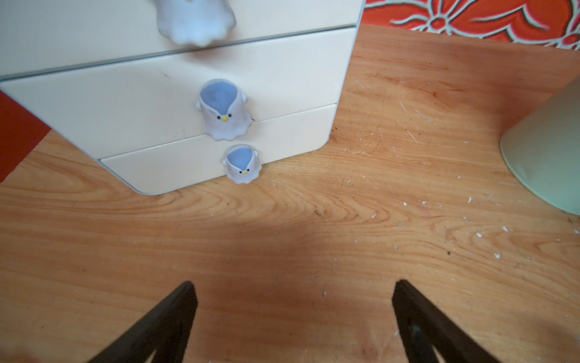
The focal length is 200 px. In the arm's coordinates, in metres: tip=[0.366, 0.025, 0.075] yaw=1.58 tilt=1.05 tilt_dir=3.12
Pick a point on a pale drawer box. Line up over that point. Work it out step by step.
Pale drawer box: pixel (188, 110)
Where the gripper would land: (290, 300)
Offset right in the image ≈ -0.062 m
Offset up in the image ≈ 0.087 m
Image right, in the arm's axes = (cos(yaw), sin(yaw)) = (cos(1.58), sin(1.58)) = (-0.009, 1.000)
Image up, in the arm's axes = (-sin(yaw), cos(yaw)) = (-1.000, -0.009)
Move = offset right · image right + offset up · image up = -0.062 · (-0.009, 1.000) + 0.087 · (-1.000, -0.009) = (-0.086, -0.063) m
Target = tip + move = (0.366, 0.025) + (-0.086, -0.063) = (0.280, -0.038) m
Distance to move = √((-0.086)² + (-0.063)²) = 0.107 m
Lined up before the move (within 0.02 m)? 0.107 ≥ 0.02, so no
